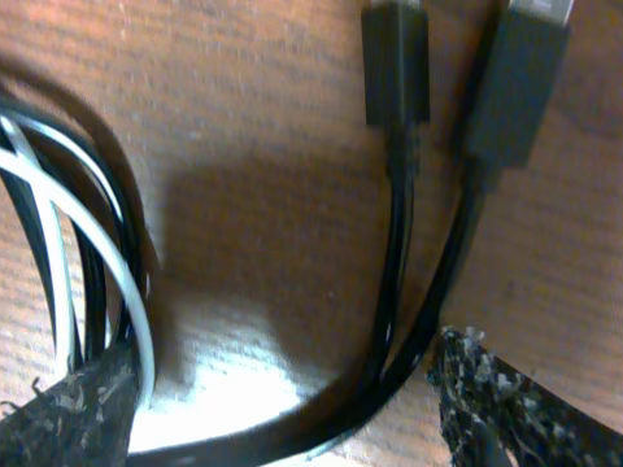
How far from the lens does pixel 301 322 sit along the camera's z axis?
3.86 inches

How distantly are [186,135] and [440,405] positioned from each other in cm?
8.1

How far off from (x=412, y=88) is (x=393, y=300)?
0.149 feet

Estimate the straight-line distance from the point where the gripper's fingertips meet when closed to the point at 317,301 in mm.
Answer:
21

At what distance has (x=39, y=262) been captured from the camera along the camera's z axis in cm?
9.2

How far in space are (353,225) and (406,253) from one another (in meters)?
0.013

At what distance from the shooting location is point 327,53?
0.290 feet

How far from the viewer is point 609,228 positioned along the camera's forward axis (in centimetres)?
9.6

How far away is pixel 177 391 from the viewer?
10.0 cm

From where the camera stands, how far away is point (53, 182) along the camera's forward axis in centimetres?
8.5

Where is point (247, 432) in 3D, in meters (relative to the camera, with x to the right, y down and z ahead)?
(-0.016, 0.049, 0.102)

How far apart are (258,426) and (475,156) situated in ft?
0.259

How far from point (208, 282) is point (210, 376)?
0.024 m

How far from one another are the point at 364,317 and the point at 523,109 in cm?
5.4

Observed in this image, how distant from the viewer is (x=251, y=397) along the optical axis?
10.1 centimetres

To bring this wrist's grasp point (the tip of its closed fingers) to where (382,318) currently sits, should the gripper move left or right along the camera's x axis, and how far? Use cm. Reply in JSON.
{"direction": "right", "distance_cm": 2.4}

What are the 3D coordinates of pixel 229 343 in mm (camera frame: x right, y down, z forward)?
(-20, 26, 98)

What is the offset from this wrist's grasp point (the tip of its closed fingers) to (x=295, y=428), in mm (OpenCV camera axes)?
(4, 13, 8)

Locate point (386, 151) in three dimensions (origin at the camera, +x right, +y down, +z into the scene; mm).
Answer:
(16, -18, 92)

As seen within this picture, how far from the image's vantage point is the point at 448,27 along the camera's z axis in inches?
3.47

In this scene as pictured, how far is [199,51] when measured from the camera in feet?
0.286
